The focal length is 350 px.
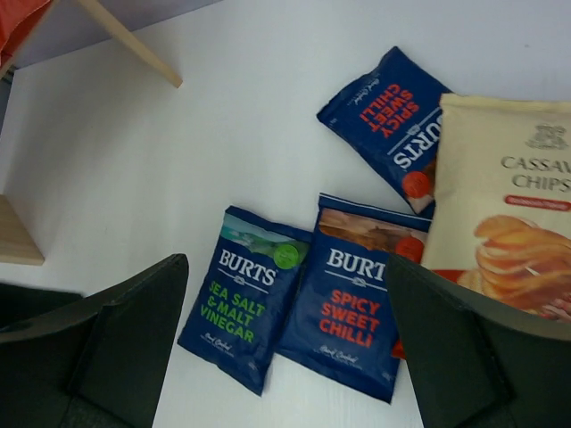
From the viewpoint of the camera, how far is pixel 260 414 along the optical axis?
15.98 inches

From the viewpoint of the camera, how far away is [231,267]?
0.429m

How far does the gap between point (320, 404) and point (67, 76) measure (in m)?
0.759

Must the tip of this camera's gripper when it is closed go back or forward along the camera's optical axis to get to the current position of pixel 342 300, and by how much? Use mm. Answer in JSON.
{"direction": "forward", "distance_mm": 229}

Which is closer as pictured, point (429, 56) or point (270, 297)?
point (270, 297)

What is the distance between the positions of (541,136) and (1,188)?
883 mm

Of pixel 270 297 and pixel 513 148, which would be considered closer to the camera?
pixel 513 148

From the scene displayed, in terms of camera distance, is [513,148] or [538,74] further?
[538,74]

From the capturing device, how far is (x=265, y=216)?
46.3 centimetres

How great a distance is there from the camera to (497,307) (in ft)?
0.289

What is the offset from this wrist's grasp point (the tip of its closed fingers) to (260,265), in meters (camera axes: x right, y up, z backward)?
(-0.032, -0.037, -0.270)

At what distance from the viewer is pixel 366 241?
1.269ft

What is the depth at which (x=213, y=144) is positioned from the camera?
52.3 cm

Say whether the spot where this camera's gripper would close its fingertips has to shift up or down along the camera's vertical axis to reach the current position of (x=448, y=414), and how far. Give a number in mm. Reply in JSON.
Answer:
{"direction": "down", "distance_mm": 34}

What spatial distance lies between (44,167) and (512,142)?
0.750 meters

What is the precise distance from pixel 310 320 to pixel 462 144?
242mm

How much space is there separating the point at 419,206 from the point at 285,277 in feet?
0.564

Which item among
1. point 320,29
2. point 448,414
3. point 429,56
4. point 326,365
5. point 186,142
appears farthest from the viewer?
point 186,142

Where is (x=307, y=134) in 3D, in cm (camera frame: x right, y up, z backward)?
(2.5, 11.3, -47.1)

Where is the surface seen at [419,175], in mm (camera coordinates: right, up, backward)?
(145, 47, -386)

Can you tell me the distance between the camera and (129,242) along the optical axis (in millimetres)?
535

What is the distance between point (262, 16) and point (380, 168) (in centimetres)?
33.1

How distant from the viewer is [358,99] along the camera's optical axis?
1.411 ft

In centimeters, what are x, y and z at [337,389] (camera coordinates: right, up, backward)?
(5.4, -18.9, -38.3)

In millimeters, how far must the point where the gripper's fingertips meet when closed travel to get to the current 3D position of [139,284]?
61

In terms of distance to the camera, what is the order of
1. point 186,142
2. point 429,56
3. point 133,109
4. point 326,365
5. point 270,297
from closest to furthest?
point 326,365 → point 270,297 → point 429,56 → point 186,142 → point 133,109

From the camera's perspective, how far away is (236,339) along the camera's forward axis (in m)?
0.414
